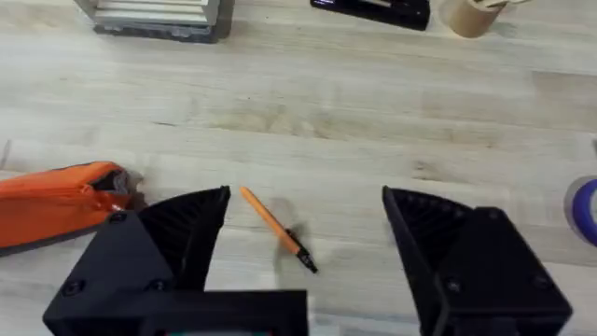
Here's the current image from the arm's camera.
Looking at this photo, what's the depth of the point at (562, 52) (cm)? 51.1
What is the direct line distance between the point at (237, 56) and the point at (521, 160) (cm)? 43.1
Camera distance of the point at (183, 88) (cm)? 50.4
